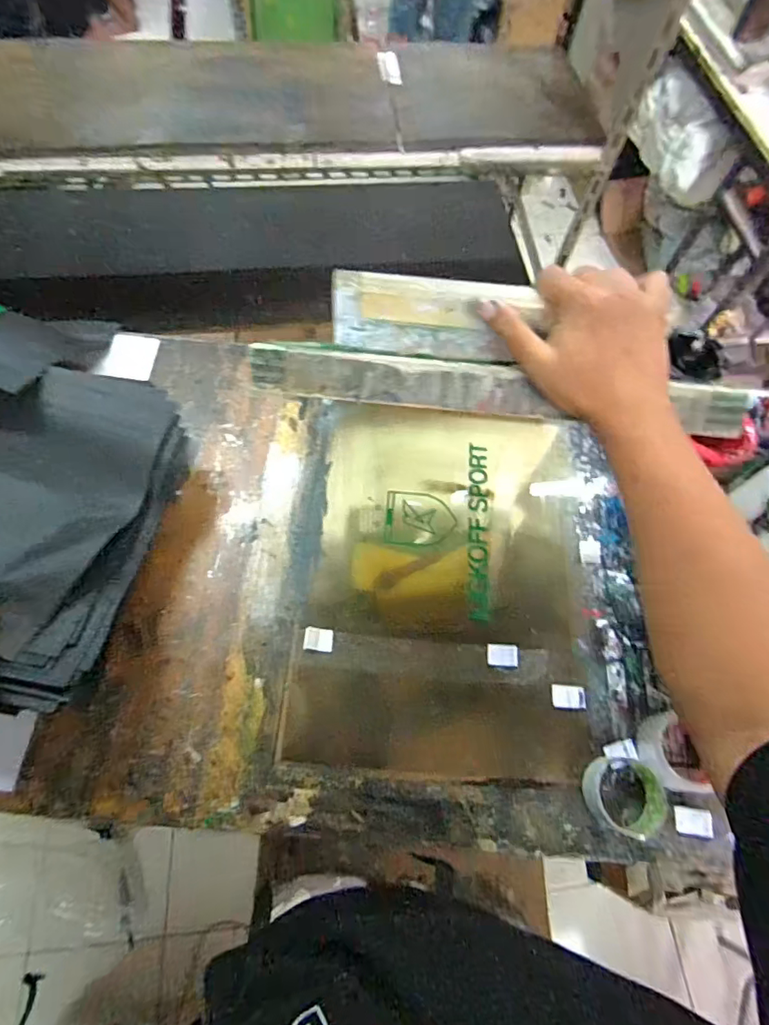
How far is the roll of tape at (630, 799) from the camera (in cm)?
62.6
